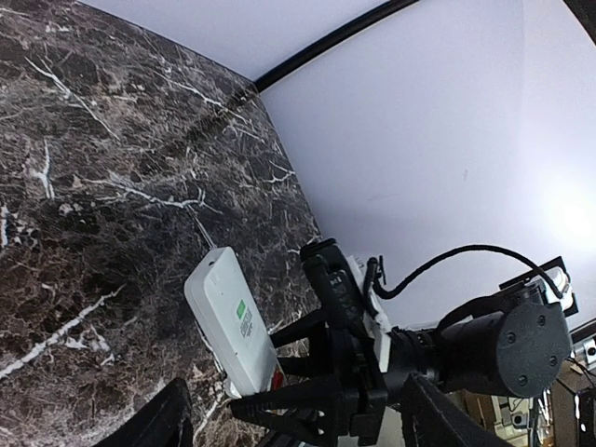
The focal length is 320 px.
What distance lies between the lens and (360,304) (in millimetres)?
183

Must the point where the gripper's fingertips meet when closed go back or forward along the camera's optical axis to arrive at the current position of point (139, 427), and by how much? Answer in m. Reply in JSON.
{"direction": "back", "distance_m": 0.032}

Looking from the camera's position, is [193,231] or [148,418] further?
[193,231]

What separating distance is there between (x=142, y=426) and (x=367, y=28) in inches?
38.23

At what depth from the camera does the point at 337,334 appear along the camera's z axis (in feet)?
0.705

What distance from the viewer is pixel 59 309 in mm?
221

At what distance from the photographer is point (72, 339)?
0.220 meters

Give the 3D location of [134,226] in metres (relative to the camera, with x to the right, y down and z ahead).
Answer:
(-0.176, 0.002, 0.333)

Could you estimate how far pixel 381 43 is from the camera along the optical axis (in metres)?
0.763

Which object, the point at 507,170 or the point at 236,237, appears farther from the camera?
the point at 507,170

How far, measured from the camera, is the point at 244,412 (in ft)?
0.601

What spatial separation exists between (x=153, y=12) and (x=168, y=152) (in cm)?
32.7

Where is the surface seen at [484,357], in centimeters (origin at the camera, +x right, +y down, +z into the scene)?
(11.2, 7.6, 15.0)

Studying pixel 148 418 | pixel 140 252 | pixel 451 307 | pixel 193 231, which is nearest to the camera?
pixel 148 418

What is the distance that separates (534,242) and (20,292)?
931 mm

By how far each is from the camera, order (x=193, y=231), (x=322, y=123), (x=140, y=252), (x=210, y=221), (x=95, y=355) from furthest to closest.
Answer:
(x=322, y=123) > (x=210, y=221) > (x=193, y=231) > (x=140, y=252) > (x=95, y=355)

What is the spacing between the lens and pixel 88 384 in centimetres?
21.3

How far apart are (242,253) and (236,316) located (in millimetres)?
297

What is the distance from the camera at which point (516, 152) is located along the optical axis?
0.634 meters

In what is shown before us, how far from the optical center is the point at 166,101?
470 millimetres

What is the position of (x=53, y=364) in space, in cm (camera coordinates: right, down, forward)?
(-19.4, 11.5, 19.5)

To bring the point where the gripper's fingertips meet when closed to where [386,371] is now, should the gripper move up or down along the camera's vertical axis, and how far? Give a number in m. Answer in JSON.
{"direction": "down", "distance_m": 0.042}

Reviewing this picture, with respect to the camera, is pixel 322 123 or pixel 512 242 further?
pixel 322 123

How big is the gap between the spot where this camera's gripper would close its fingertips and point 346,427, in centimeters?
11.4

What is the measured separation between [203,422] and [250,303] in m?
0.185

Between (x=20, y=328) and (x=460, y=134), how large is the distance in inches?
34.54

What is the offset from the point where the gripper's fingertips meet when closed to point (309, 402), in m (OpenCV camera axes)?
(0.009, 0.055, 0.082)
